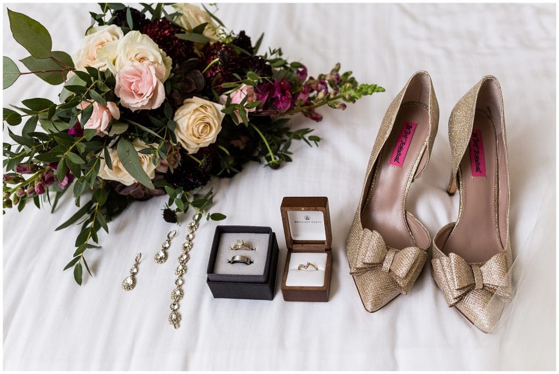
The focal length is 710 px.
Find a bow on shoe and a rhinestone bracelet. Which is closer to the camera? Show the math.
Bow on shoe: pixel (472, 277), depth ≈ 67.2 cm
Rhinestone bracelet: pixel (183, 271), depth ≈ 74.9 cm
Comparison: 67.2 < 74.9
Answer: bow on shoe
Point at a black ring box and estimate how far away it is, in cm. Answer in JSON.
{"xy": [244, 281], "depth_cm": 69.2}
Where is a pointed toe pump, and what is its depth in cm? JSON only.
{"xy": [479, 212], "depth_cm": 74.1}
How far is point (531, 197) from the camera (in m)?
0.761
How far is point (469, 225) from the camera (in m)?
0.734
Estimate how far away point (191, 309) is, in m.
0.718
